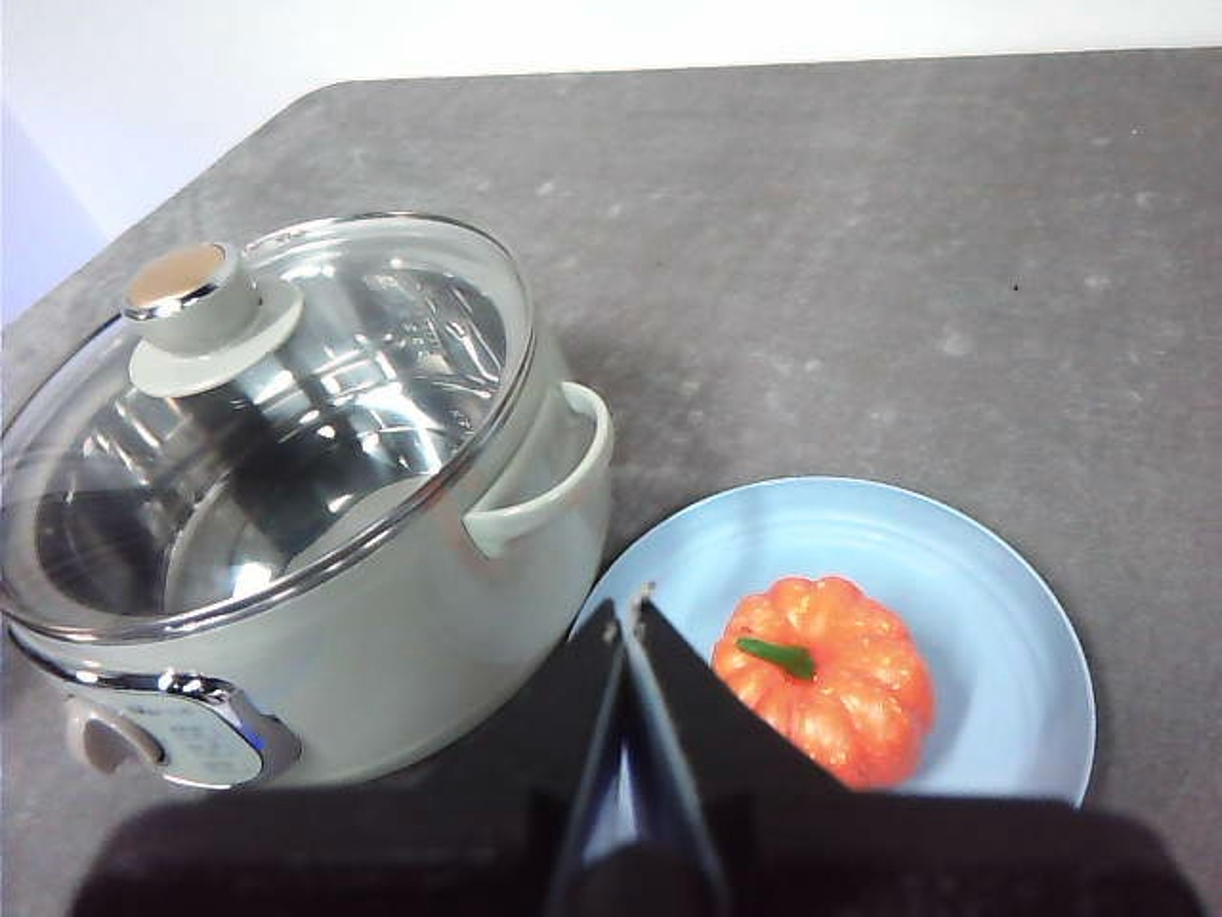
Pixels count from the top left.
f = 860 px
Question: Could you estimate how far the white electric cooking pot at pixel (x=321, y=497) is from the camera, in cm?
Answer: Approx. 46.1 cm

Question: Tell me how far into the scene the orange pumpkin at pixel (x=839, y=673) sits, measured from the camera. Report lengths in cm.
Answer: Approx. 29.5 cm

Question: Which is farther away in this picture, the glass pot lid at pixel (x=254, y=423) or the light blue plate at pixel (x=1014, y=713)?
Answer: The glass pot lid

